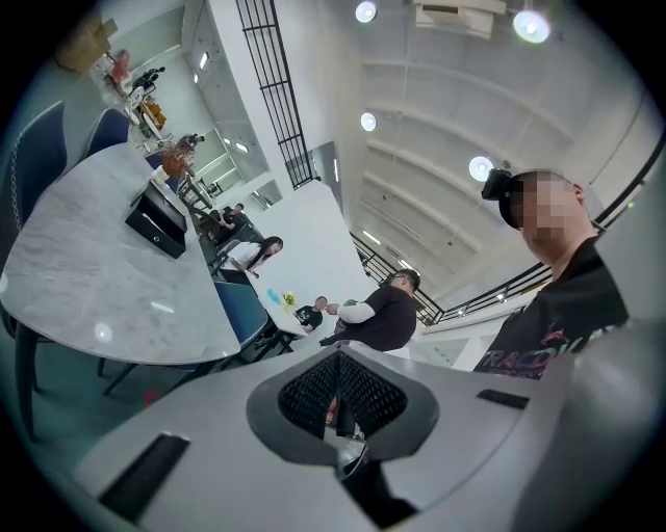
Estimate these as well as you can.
camera range to point <310, 326>: 206cm
camera distance point <336, 128> minus point <475, 309>: 138cm
estimated depth of point <352, 156>: 496cm
point <428, 318> depth estimate: 390cm
point <352, 215> camera range: 723cm
range to point <396, 233>: 637cm
